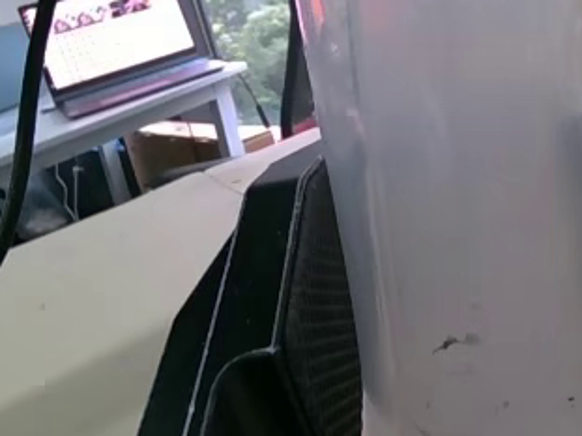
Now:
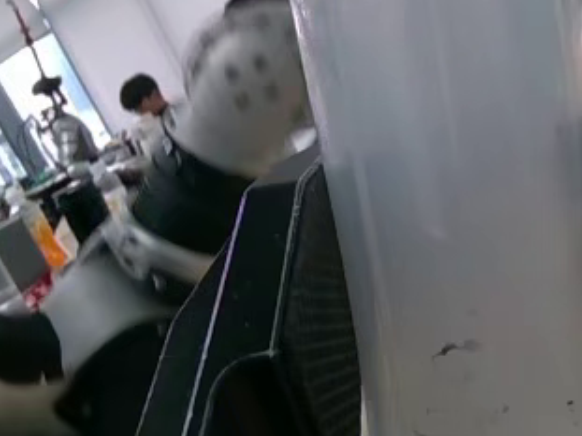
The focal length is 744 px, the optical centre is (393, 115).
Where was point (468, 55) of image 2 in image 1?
moved
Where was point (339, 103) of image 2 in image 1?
moved
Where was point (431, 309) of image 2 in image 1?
moved
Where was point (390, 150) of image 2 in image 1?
moved
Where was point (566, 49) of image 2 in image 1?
moved
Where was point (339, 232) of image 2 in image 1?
on the gripper
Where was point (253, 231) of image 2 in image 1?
on the gripper
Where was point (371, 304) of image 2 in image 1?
moved
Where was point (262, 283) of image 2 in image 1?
on the gripper
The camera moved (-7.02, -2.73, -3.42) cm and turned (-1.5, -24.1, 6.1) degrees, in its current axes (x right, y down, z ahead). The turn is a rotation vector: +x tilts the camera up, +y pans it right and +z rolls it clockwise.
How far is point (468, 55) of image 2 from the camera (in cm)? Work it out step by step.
Match in image 1: it moved, so can't triangulate
Depth by eye ~ 7.9 cm
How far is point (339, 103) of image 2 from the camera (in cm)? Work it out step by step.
Match in image 1: it moved, so can't triangulate
Depth by eye ~ 8.2 cm
